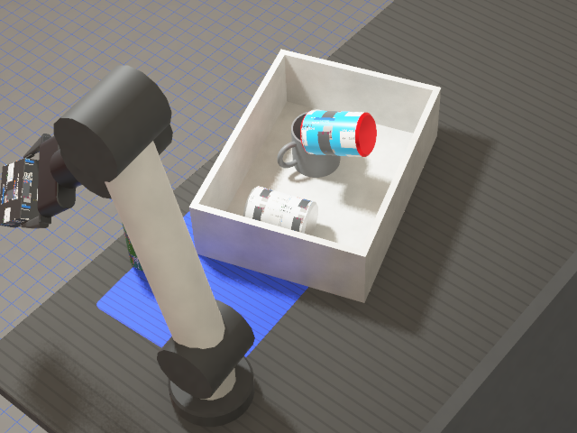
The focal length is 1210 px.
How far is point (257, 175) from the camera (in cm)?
215.3
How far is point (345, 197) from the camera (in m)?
2.113
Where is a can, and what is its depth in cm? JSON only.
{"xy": [281, 210], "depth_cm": 200.5}
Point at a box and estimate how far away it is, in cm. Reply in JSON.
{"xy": [19, 192], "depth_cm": 175.5}
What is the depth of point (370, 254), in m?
1.913
